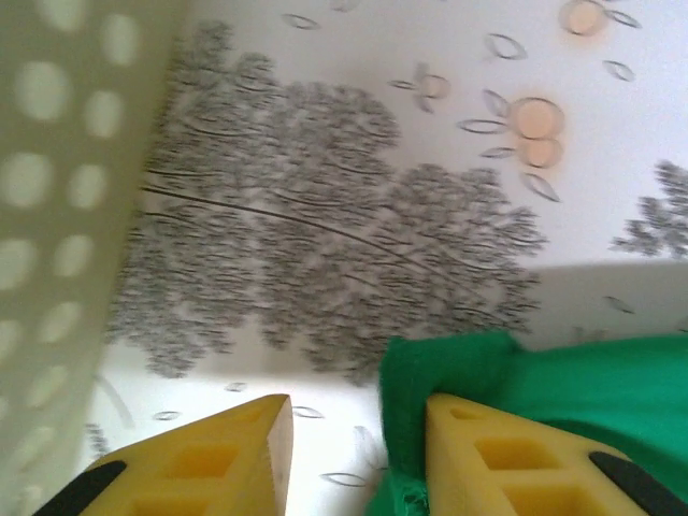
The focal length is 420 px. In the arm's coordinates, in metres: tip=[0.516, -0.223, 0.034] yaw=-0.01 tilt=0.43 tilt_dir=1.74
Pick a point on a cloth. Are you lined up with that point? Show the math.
Cloth: at (602, 376)
Where the gripper would land: (359, 393)
Gap right in the image ≈ 0.055 m
Gap up in the image ≈ 0.008 m
Image right, in the arm's axes = (cos(yaw), sin(yaw)) = (cos(-0.01), sin(-0.01)) = (1.000, -0.010)
Image up, in the arm's axes = (-sin(yaw), cos(yaw)) = (0.010, 1.000)
Move = gap right × image right + gap up × image up = 0.055 × (1.000, -0.010) + 0.008 × (0.010, 1.000) = (0.055, 0.007) m
Goal = tip + move = (0.516, -0.223) + (0.055, 0.007) = (0.571, -0.216) m
Length of the move = √(0.055² + 0.007²) = 0.055 m
Lined up (within 0.02 m)? 0.055 ≥ 0.02, so no
